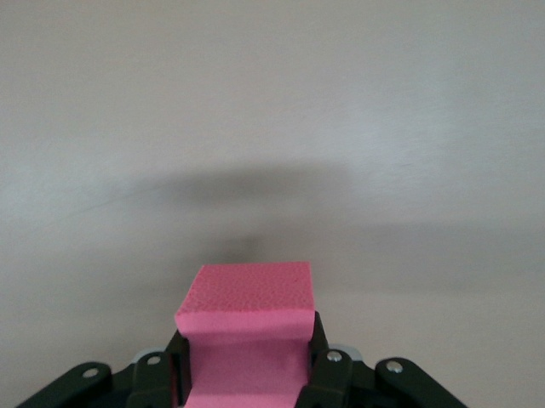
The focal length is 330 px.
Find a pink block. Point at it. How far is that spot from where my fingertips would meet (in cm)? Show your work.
Where the fingertips would meet: pixel (252, 325), depth ≈ 16.4 cm
Pink block: pixel (244, 316), depth ≈ 12.4 cm
Ahead = object depth − fingertip depth = 12.4 − 16.4 = -4.0 cm
Right of the fingertips ≈ 0.0 cm
Down from the fingertips ≈ -1.8 cm
Straight-line distance = √(ahead² + right² + down²) = √((-4.0)² + 0.0² + (-1.8)²) = 4.4 cm
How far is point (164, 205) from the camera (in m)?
0.31
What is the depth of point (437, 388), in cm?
9.6
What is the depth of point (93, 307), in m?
0.33
